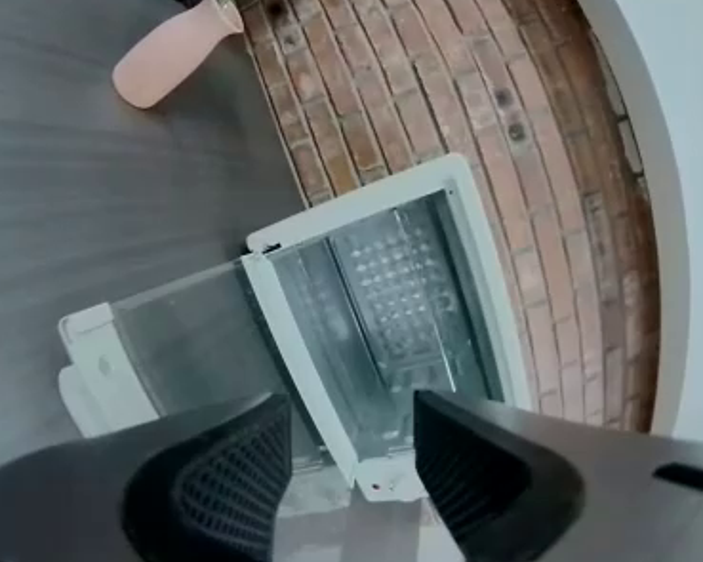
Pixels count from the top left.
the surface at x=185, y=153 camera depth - 275 mm
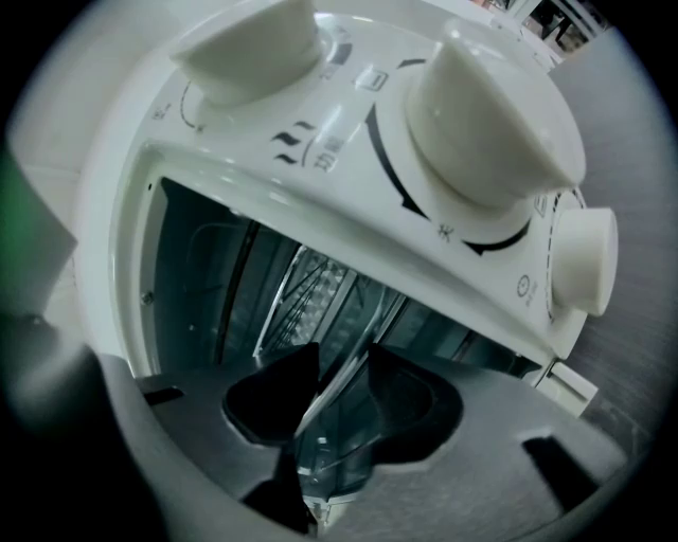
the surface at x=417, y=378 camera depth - 54 mm
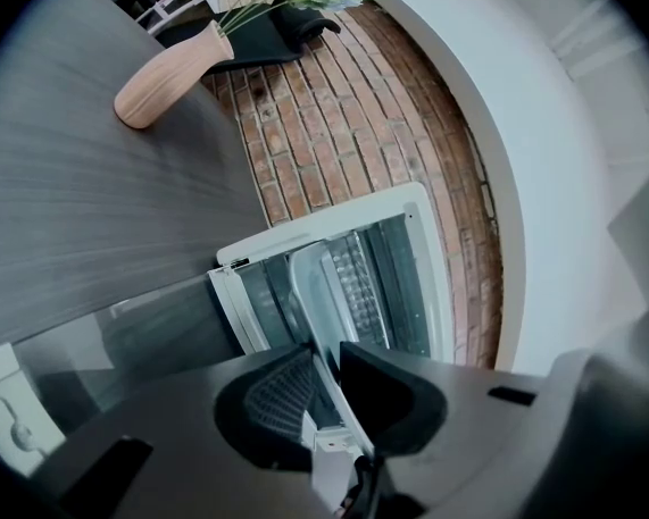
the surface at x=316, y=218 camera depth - 169 mm
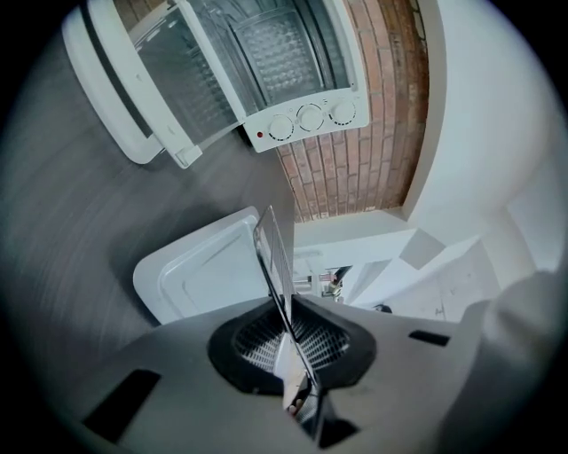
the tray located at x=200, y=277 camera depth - 135 mm
